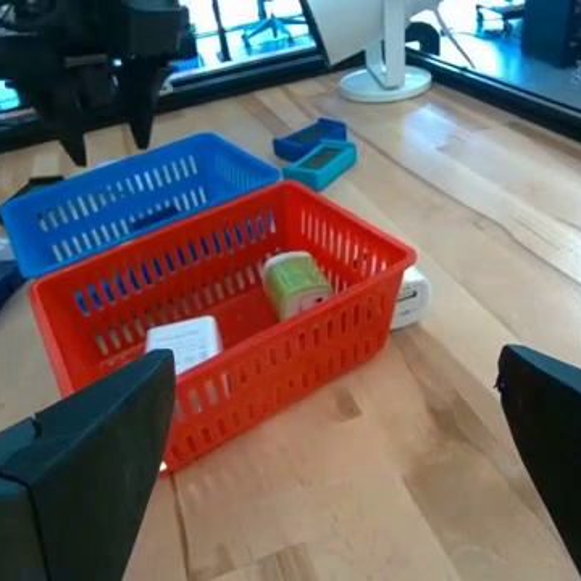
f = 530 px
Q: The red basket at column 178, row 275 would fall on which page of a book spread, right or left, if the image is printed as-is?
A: left
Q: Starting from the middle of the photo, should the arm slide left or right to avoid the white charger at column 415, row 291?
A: left
